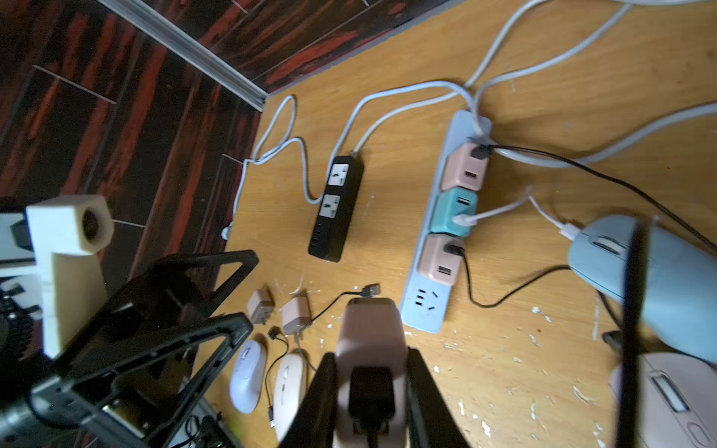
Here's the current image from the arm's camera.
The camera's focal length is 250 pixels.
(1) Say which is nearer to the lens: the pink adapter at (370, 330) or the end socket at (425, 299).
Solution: pink adapter
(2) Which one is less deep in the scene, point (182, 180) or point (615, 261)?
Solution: point (615, 261)
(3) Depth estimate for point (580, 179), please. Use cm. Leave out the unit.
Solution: 23.6
